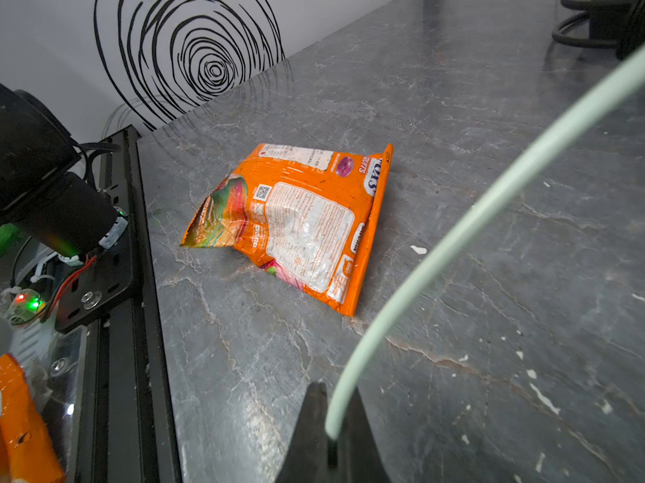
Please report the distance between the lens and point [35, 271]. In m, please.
I'd say 0.310m.
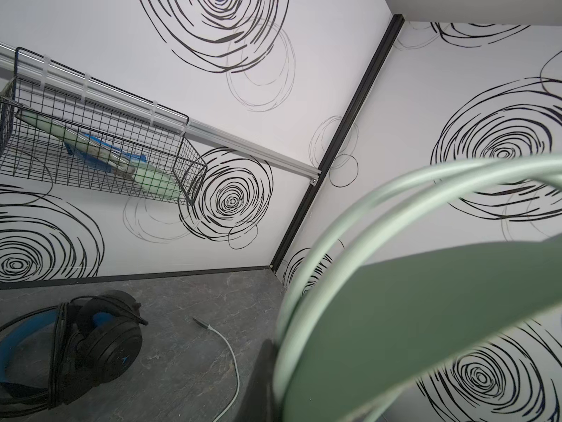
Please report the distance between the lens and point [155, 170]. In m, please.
I'd say 0.416m.
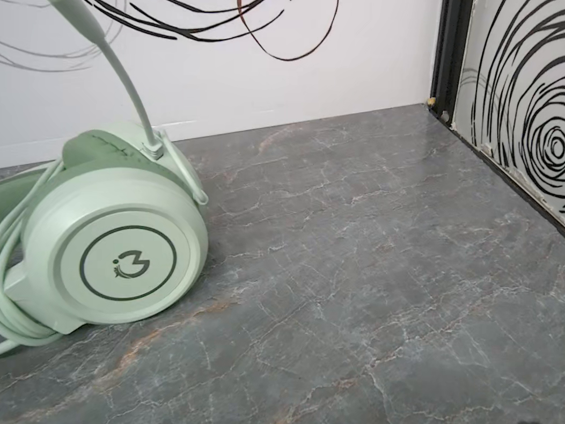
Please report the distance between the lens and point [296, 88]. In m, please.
I'd say 0.510m.
